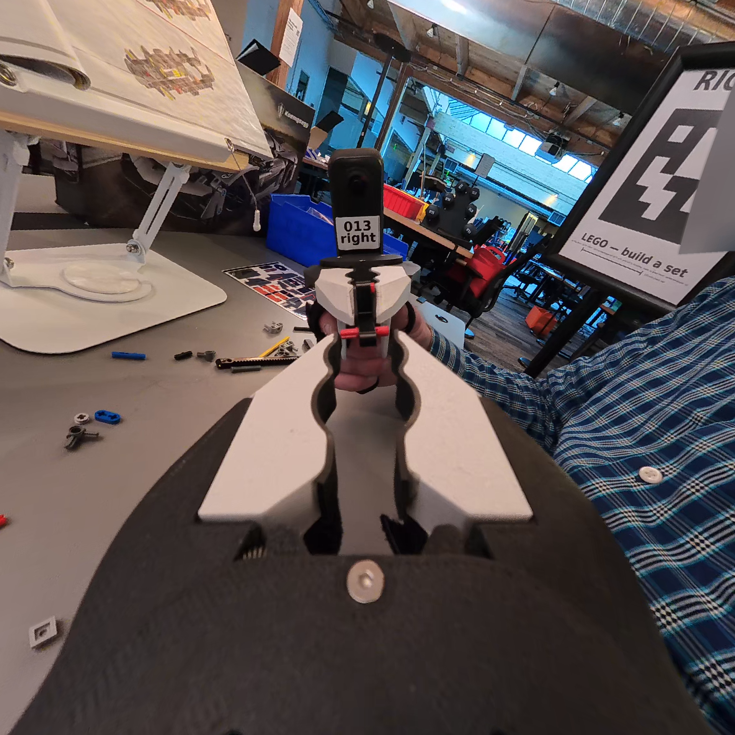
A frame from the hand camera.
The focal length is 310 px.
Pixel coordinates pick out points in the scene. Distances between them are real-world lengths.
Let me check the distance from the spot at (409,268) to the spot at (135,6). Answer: about 345 millimeters
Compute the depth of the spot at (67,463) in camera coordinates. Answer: about 194 millimeters
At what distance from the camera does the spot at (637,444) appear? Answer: about 233 millimeters
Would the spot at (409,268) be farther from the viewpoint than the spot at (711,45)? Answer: no
